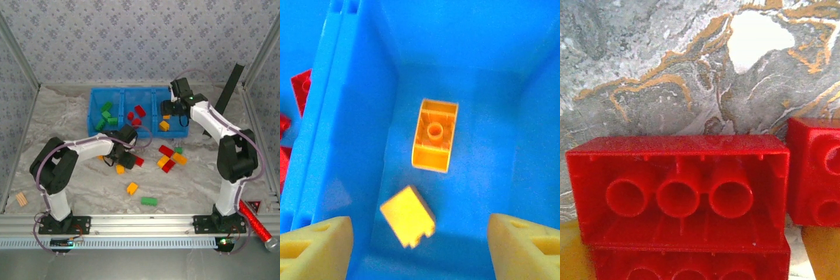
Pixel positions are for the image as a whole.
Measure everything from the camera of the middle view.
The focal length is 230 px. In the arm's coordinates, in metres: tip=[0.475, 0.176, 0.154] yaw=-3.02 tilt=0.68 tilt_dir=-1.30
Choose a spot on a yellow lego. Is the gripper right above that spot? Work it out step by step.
Yellow lego: pixel (407, 216)
Spot straight below the gripper: (436, 207)
Error right in the picture ≈ -0.023 m
Error up in the picture ≈ -0.004 m
Picture right, in the arm's axes = (cos(yaw), sin(yaw)) = (cos(-3.02), sin(-3.02)) = (-0.993, -0.121)
Picture up, in the arm's axes = (-sin(yaw), cos(yaw)) = (0.121, -0.993)
Move = error right × picture right + error up × picture up = -0.023 × (-0.993, -0.121) + (-0.004) × (0.121, -0.993) = (0.022, 0.007) m
New position = tip + move = (0.475, 0.176) + (0.022, 0.007) = (0.497, 0.183) m
Length of the move = √(0.022² + 0.007²) = 0.023 m
Lined up (within 0.02 m)? 0.023 ≥ 0.02, so no
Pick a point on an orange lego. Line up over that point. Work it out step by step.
Orange lego: pixel (433, 136)
Spot straight below the gripper: (436, 207)
Error right in the picture ≈ 0.002 m
Error up in the picture ≈ 0.063 m
Picture right, in the arm's axes = (cos(yaw), sin(yaw)) = (cos(-3.02), sin(-3.02)) = (-0.993, -0.121)
Picture up, in the arm's axes = (-sin(yaw), cos(yaw)) = (0.121, -0.993)
Move = error right × picture right + error up × picture up = 0.002 × (-0.993, -0.121) + 0.063 × (0.121, -0.993) = (0.006, -0.063) m
New position = tip + move = (0.475, 0.176) + (0.006, -0.063) = (0.481, 0.113) m
Length of the move = √(0.006² + (-0.063)²) = 0.063 m
Lined up before moving (within 0.02 m)? 0.063 ≥ 0.02, so no
